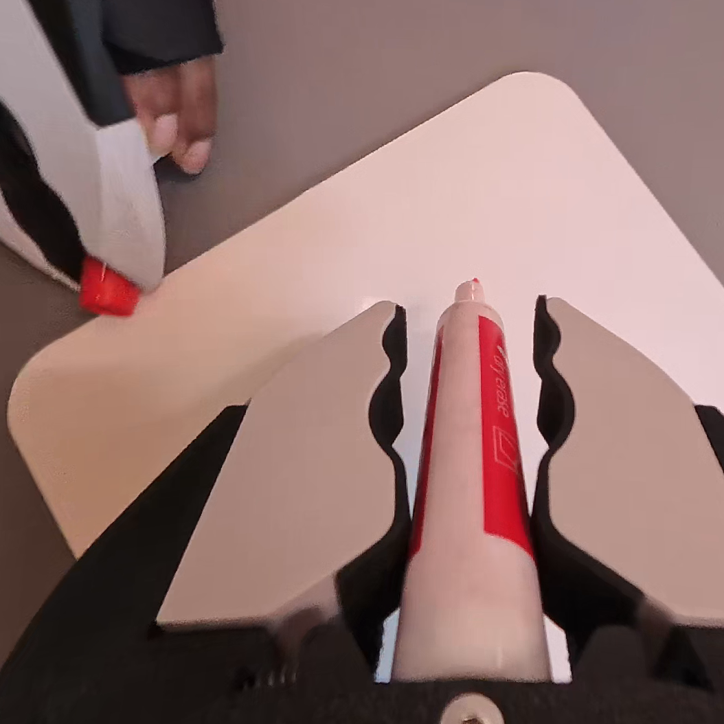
How far is the surface at (300, 236) to the surface at (112, 3)? I need it in cm. Just the number.
8.3
Under 20 centimeters from the camera, the surface at (279, 532)?
Yes.
How far away from the viewer does the surface at (112, 3) sit? I need it in cm. Just the number.
15.6
What is the depth value of the surface at (521, 279)? I need it in cm. Just the number.
19.2
I'm checking: the surface at (300, 236) further than 40 centimeters from the camera?
No.
distance camera the surface at (550, 44)
I need it in cm. Just the number.
20.5
Distance between the surface at (279, 532) and the surface at (521, 279) please
I need it in cm. Just the number.
14.4
